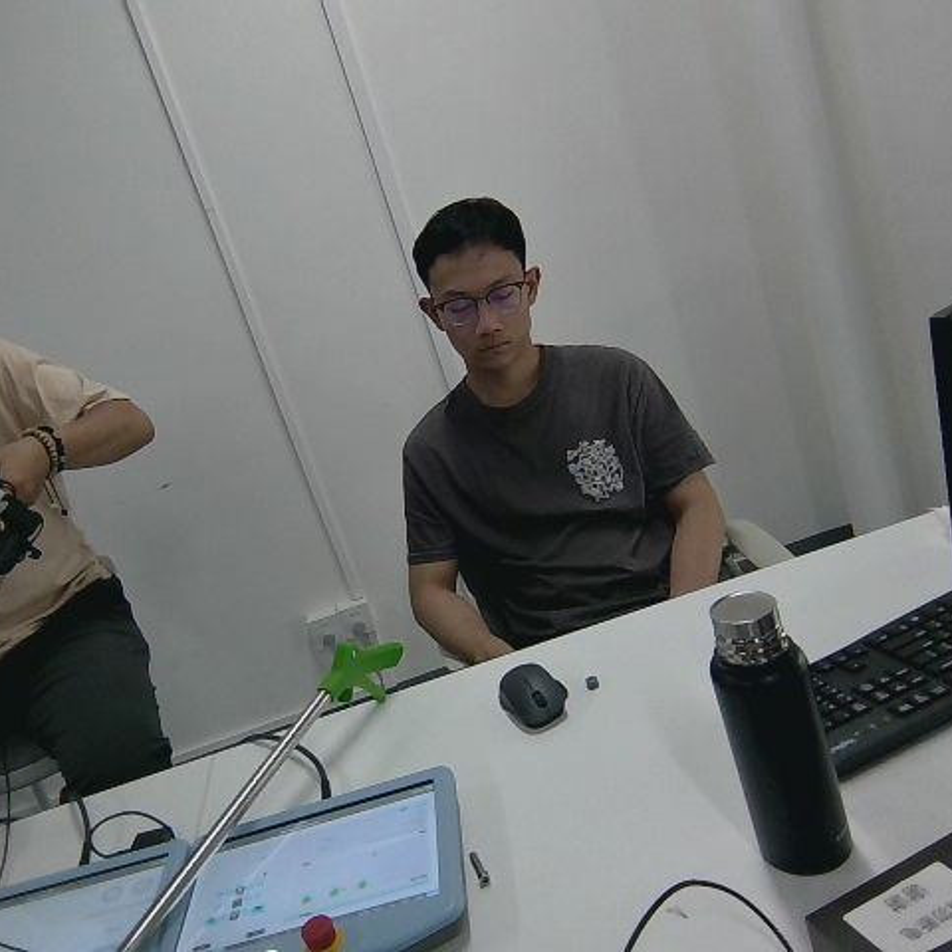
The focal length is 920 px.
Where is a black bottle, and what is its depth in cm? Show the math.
Pixel: (762, 679)
Opposite edges: (739, 594), (812, 872)
Size in the image = sqrt((812 - 739)**2 + (872 - 594)**2) = 287 px
Physical size ~ 22.8 cm
Distance = focal length * physical size / size in the image = 920 * 22.8 / 287 = 73.1 cm
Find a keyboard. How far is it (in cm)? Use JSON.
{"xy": [893, 685], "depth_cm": 85.5}
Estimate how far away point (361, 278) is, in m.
2.261
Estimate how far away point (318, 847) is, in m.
0.913
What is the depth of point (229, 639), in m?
2.483
